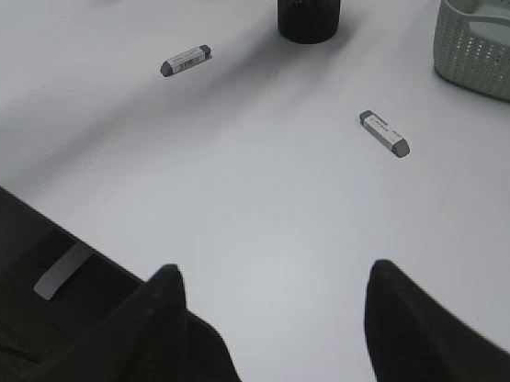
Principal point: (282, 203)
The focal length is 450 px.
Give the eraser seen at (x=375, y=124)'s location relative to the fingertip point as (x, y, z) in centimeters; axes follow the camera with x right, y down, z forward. (9.8, -10.7, 34.7)
